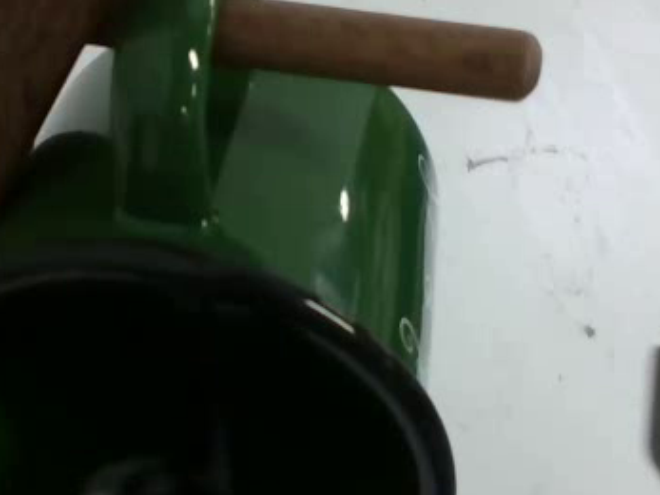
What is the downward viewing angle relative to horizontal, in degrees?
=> 45
